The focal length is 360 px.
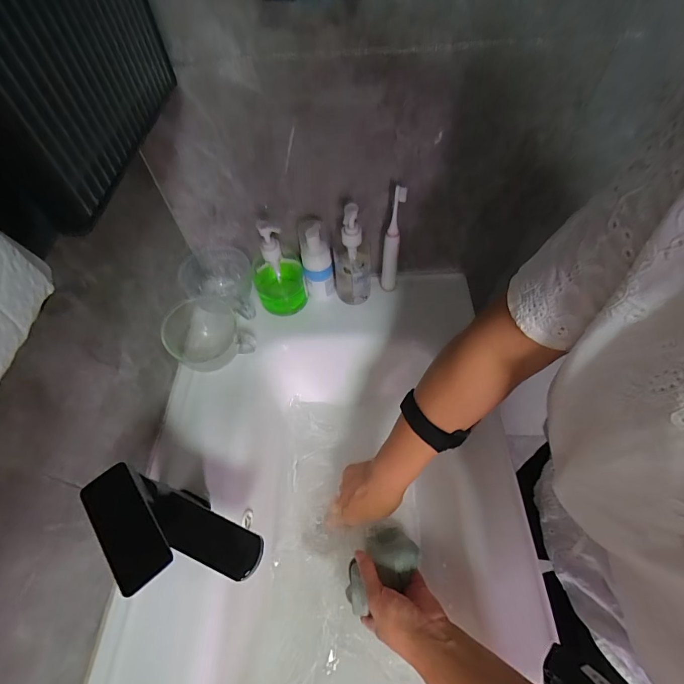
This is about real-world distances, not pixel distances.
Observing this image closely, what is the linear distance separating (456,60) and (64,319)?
48.8 cm

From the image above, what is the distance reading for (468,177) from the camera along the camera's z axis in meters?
0.518

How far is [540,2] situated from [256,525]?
708 millimetres

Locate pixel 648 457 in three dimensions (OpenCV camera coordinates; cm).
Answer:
(17.9, 6.8, 21.4)

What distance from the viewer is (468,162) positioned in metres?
0.500

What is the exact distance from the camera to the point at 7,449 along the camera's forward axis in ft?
0.955

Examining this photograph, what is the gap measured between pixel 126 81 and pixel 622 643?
0.726 m

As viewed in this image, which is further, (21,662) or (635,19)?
(635,19)

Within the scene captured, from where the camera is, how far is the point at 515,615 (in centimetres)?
39.5

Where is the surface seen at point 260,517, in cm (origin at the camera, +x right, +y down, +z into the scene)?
(-12.0, 25.9, 53.9)

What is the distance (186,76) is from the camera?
40.7cm

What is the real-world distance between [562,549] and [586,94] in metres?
0.529

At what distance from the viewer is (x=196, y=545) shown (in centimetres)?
34.2

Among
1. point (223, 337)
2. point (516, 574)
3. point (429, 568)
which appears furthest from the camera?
point (223, 337)

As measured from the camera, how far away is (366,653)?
0.453 meters

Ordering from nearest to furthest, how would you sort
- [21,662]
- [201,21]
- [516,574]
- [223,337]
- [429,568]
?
[21,662] < [201,21] < [516,574] < [429,568] < [223,337]

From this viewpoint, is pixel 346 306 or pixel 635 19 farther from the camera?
pixel 346 306

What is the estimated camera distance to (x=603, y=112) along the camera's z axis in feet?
1.480

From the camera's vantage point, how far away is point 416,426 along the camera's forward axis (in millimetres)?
403

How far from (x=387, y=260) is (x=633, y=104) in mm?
355

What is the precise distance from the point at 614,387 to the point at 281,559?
1.536 feet

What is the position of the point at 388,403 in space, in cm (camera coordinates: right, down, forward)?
(8.0, 10.6, 63.3)

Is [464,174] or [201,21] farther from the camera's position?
[464,174]
